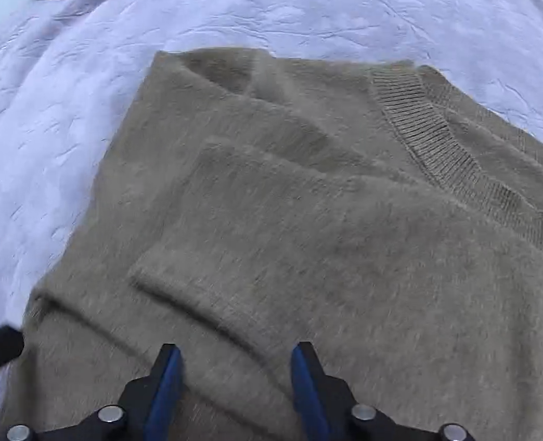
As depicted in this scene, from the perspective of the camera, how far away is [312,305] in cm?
12.0

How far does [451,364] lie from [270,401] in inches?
3.00

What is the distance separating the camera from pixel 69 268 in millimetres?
128

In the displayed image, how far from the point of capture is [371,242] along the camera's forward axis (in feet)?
0.420

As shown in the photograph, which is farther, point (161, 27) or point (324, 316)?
point (161, 27)

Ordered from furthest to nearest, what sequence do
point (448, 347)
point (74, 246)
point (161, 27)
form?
point (161, 27), point (74, 246), point (448, 347)

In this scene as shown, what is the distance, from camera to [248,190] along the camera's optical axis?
143 mm

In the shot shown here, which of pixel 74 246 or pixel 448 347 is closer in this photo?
pixel 448 347

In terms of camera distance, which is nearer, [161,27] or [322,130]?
[322,130]

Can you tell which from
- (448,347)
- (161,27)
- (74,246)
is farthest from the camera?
(161,27)

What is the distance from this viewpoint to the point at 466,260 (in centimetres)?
12.4

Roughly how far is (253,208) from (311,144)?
0.146 ft

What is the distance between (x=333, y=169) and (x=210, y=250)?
67 millimetres

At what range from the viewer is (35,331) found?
119 millimetres

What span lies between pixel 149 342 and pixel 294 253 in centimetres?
6.9

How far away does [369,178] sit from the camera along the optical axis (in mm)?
144

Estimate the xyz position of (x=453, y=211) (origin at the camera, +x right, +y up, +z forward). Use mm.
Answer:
(85, 7, 132)

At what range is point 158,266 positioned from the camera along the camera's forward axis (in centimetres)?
12.6

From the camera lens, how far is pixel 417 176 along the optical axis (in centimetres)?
14.7

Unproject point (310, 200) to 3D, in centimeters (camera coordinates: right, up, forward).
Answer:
(1.7, 0.9, 13.8)

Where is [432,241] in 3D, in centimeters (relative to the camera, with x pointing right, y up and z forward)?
(7.1, -0.7, 12.8)

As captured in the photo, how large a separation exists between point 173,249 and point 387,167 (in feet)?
0.347

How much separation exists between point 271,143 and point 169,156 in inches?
2.08
